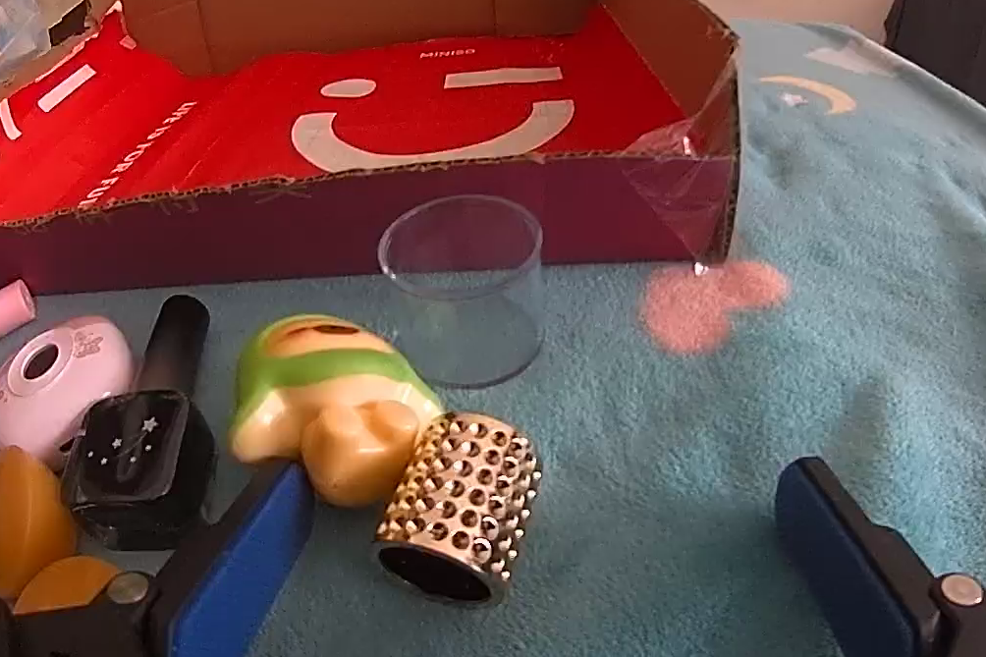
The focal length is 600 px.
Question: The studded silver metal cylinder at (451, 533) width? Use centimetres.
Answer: 2.5 centimetres

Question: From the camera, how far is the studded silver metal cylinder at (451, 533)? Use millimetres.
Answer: 96 millimetres

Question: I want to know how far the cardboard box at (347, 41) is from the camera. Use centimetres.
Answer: 37.3 centimetres

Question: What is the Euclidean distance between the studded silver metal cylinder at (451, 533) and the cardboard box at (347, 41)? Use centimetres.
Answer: 37.1 centimetres

